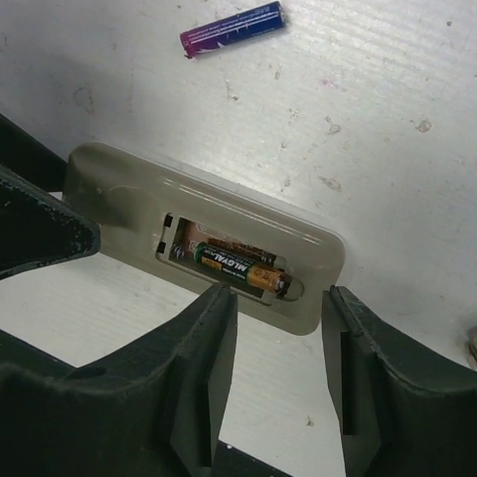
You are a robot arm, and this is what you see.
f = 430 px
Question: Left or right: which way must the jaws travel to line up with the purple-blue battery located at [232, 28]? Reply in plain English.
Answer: Left.

